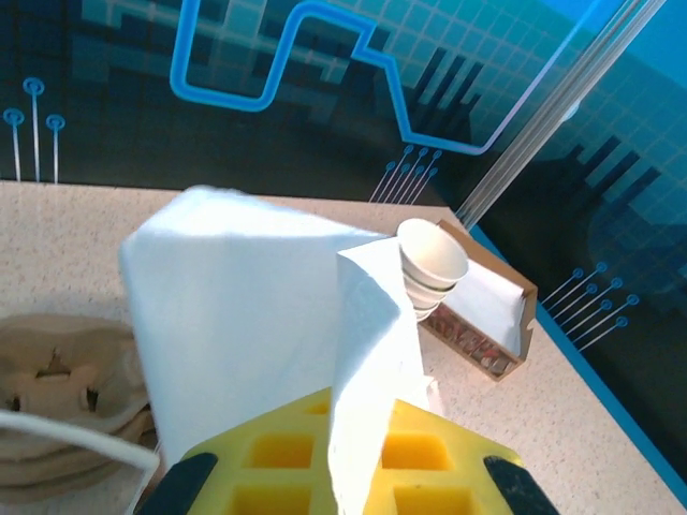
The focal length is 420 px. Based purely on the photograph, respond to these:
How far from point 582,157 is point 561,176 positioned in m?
0.05

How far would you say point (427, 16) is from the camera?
1.836 ft

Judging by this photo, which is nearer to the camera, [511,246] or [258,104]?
[258,104]

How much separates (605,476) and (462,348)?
25.9 cm

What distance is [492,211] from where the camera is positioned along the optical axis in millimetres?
926

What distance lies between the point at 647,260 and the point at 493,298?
0.26m

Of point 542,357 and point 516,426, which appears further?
point 542,357

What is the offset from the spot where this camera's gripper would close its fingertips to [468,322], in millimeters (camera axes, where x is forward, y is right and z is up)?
(550, 192, -67)

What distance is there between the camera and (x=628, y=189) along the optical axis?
707 mm

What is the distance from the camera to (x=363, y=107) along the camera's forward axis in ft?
2.07

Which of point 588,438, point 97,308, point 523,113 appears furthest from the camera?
point 523,113

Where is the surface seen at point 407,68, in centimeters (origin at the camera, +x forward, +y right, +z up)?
(60.8, 9.4, 27.6)

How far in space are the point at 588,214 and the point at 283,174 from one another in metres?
0.56

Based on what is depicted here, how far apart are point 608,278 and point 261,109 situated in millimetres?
651

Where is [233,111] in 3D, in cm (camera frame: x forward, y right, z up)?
(54.5, -14.4, 19.1)

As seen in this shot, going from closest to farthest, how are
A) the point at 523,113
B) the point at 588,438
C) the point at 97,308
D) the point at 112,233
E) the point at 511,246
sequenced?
the point at 97,308 → the point at 112,233 → the point at 588,438 → the point at 523,113 → the point at 511,246

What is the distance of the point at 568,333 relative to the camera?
794 mm

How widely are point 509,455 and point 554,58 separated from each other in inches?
32.38

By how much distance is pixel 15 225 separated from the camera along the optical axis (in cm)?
45.2

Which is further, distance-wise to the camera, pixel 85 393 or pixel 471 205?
pixel 471 205

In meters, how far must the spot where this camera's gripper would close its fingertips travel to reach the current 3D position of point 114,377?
0.28

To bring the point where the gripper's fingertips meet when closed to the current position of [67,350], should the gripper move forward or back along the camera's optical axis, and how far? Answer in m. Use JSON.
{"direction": "forward", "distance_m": 0.215}

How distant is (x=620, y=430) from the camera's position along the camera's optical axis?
0.66 meters

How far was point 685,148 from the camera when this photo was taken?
0.64 metres

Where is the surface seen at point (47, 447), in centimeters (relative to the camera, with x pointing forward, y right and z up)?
(24.2, -17.3, -11.2)

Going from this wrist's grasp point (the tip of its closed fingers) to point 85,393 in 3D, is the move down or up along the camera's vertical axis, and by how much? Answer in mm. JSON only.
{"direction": "down", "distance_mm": 68}

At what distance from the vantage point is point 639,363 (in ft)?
2.29
